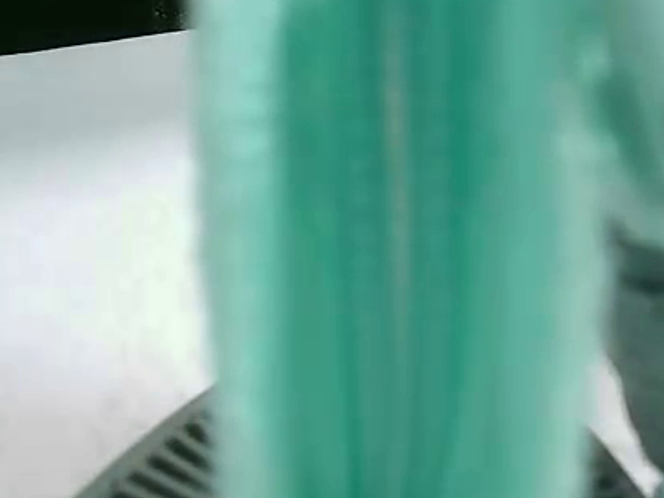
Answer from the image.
the surface at x=149, y=236 z-depth	32.2 centimetres
farther item, the surface at x=0, y=495 vs the surface at x=21, y=233	the surface at x=21, y=233
the surface at x=196, y=309 depth from viewpoint	29.2 centimetres
the surface at x=36, y=181 distance from viewpoint	34.5 centimetres
the surface at x=166, y=270 depth (from camera)	30.8 centimetres
distance the surface at x=170, y=37 to the surface at x=149, y=236	16.9 centimetres
